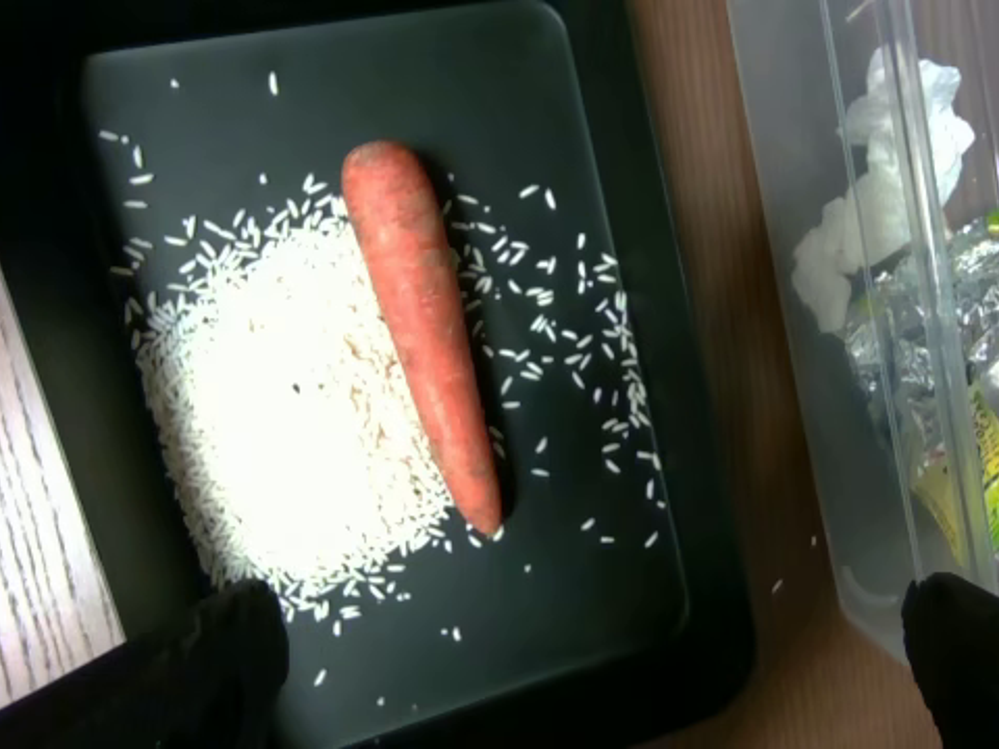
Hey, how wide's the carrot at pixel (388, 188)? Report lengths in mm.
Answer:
Roughly 23mm.
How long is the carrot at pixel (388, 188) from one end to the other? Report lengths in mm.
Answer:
I'd guess 136mm.
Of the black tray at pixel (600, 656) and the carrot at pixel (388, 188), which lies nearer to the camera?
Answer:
It's the carrot.
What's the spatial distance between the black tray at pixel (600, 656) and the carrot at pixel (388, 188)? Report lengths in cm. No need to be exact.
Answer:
About 19cm.
